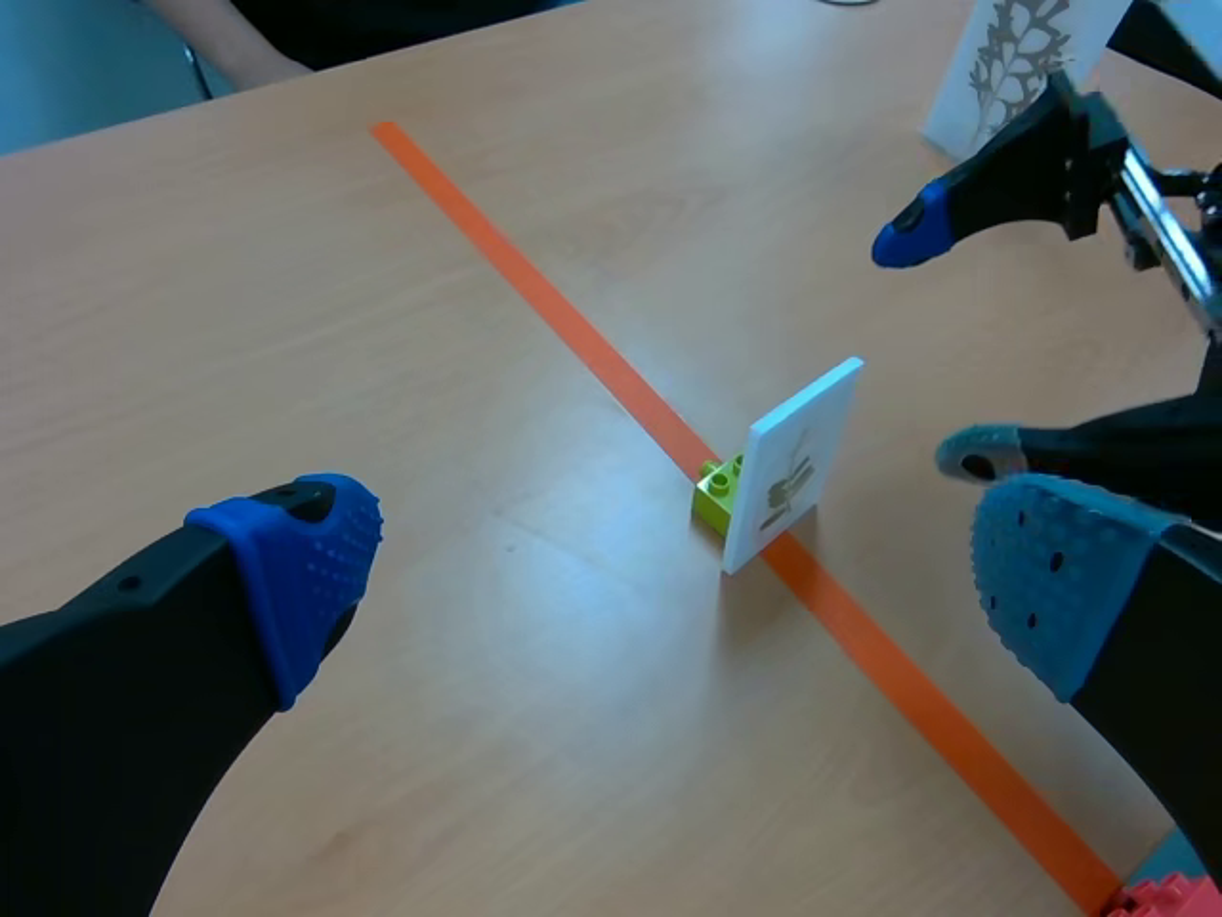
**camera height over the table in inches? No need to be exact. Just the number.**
12

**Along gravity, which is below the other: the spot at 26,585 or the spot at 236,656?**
spot at 26,585

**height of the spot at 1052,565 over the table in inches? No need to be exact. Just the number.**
9

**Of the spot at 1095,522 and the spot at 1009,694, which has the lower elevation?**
spot at 1009,694

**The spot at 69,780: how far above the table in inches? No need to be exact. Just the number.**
9

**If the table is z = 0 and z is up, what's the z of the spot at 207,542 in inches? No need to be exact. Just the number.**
9

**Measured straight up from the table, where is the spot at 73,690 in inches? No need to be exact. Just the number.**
9

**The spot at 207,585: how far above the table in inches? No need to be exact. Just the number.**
9

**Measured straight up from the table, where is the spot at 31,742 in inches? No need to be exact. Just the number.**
9

